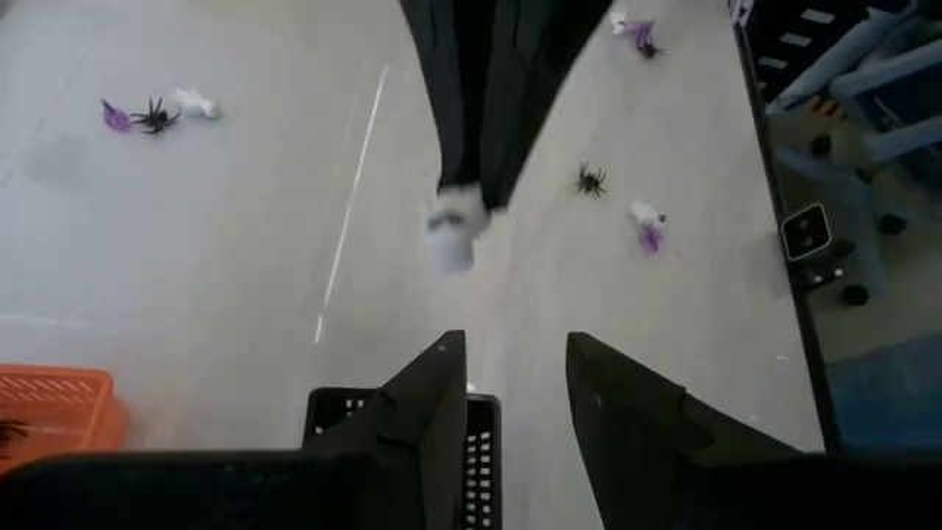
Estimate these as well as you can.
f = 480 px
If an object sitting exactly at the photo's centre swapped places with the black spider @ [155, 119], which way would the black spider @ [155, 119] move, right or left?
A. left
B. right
B
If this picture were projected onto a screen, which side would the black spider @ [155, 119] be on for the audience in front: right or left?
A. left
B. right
A
